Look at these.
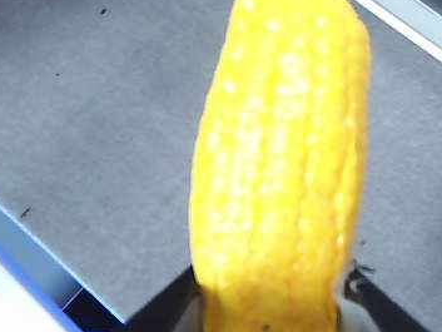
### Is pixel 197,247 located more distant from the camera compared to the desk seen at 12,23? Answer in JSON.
{"value": false}

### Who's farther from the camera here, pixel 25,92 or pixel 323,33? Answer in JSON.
{"value": "pixel 25,92"}

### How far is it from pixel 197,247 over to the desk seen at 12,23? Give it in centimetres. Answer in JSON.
{"value_cm": 38.2}

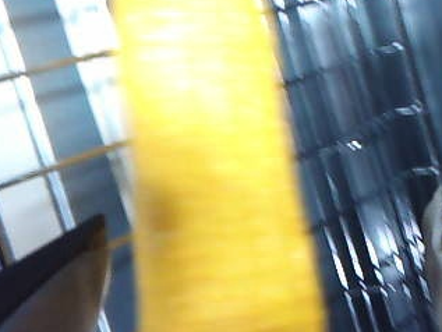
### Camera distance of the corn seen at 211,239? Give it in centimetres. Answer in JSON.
{"value_cm": 15.0}

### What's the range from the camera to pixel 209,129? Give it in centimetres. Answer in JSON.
{"value_cm": 15.2}

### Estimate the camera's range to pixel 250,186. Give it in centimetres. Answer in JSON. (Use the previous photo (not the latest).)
{"value_cm": 11.1}

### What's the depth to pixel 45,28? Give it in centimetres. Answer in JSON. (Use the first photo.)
{"value_cm": 43.9}

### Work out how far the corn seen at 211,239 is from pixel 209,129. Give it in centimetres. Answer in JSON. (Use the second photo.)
{"value_cm": 2.6}

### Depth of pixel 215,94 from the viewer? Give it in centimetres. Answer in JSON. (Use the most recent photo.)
{"value_cm": 15.3}

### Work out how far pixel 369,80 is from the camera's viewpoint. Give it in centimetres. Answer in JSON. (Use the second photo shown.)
{"value_cm": 27.2}

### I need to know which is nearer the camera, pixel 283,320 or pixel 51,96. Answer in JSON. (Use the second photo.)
{"value": "pixel 283,320"}

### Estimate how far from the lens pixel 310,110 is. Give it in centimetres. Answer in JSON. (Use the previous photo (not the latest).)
{"value_cm": 11.0}

